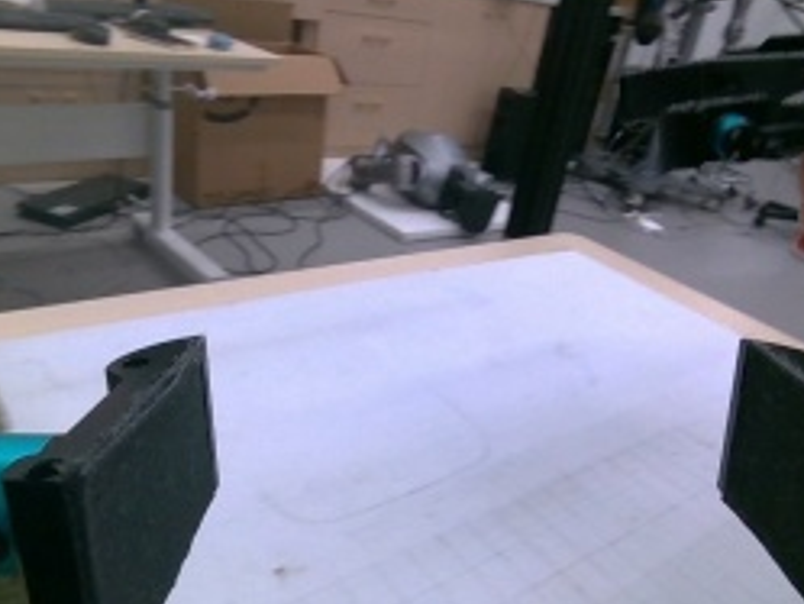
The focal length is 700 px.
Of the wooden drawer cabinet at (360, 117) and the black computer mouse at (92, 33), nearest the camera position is the black computer mouse.
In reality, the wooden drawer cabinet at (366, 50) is 247 mm wide.
